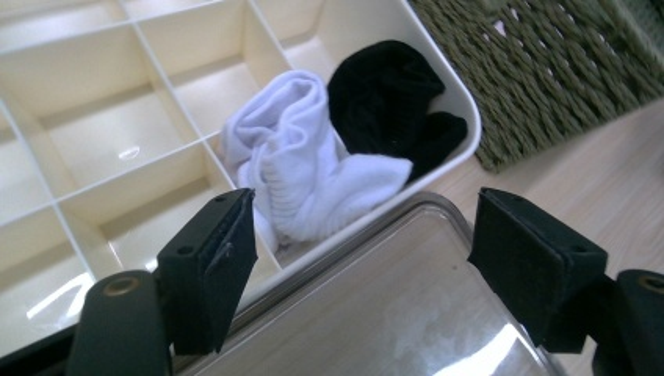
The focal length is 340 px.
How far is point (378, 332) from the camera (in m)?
0.195
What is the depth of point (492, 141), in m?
0.241
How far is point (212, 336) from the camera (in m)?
0.066
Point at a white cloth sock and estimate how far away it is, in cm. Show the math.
Location: (318, 191)
Opposite edges: (254, 99), (359, 217)
Size in pixels = √((359 - 254)² + (217 - 99)²) = 158 px
Real size ≈ 6.8 cm
Depth = focal length · real size / size in pixels = 340 · 6.8 / 158 = 14.6 cm
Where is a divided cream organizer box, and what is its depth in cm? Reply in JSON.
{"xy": [130, 74], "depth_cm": 17.6}
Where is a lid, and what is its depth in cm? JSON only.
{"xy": [390, 309], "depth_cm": 20.2}
